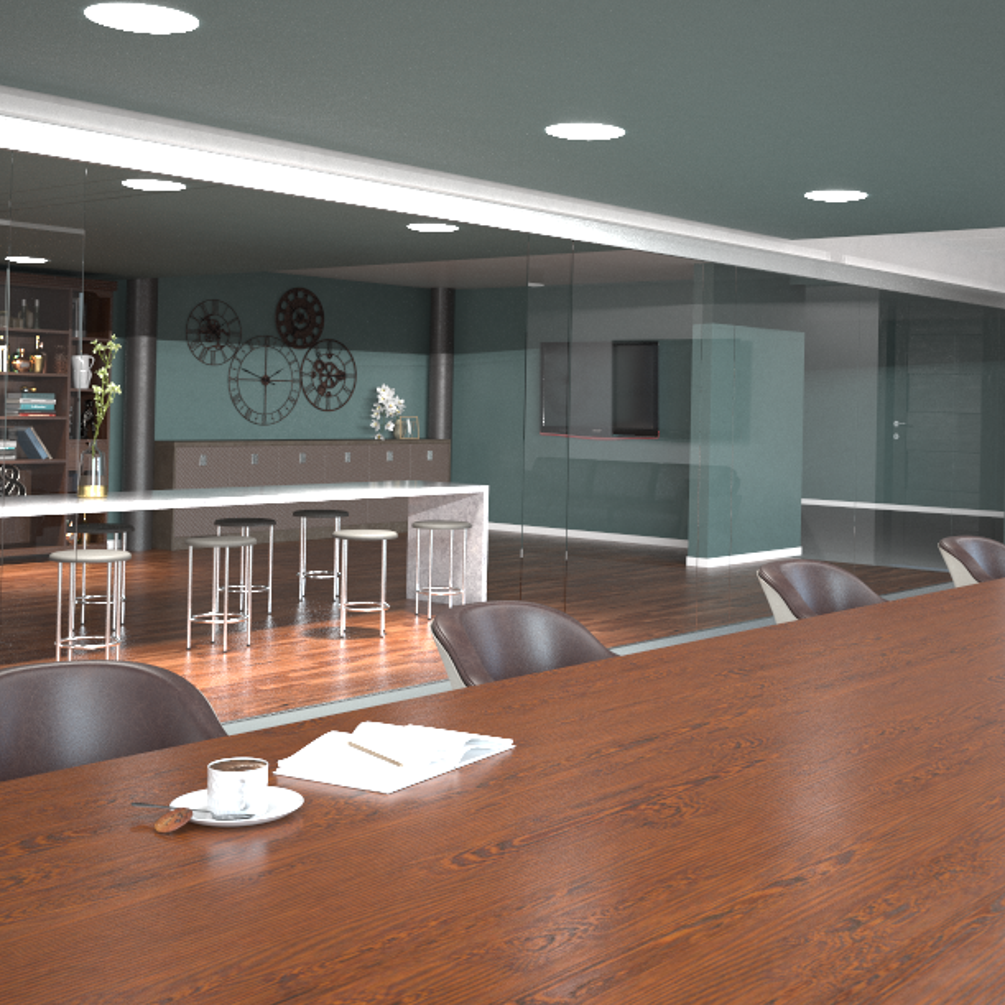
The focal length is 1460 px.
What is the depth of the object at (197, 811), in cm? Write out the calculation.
Edge pixels: (129, 803), (247, 820)
Physical span ≈ 13.2 cm
Span in the image = √((247 - 129)² + (820 - 803)²) = 119 px
Distance from the camera = focal length × physical span / span in the image = 1460 × 13.2 / 119 = 161.9 cm
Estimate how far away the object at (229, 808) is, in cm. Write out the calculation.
Edge pixels: (170, 808), (294, 791)
Physical span ≈ 14.2 cm
Span in the image = √((294 - 170)² + (808 - 791)²) = 125 px
Distance from the camera = focal length × physical span / span in the image = 1460 × 14.2 / 125 = 165.9 cm
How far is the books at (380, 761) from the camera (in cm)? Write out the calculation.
Edge pixels: (276, 772), (512, 742)
Physical span ≈ 31.2 cm
Span in the image = √((512 - 276)² + (772 - 742)²) = 238 px
Distance from the camera = focal length × physical span / span in the image = 1460 × 31.2 / 238 = 191.4 cm
